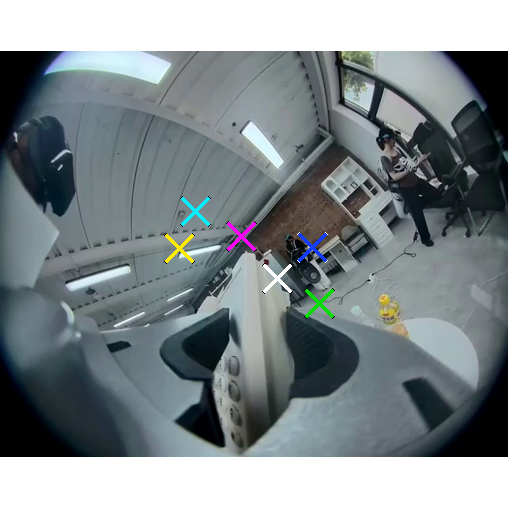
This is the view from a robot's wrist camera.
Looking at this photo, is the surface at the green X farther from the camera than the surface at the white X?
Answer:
Nope.
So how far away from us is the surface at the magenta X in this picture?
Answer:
13 ft.
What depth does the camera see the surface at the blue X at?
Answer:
10 ft.
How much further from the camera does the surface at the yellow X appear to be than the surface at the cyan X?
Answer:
2 ft.
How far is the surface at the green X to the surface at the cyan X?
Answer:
10 ft.
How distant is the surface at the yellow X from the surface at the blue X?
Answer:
11 ft.
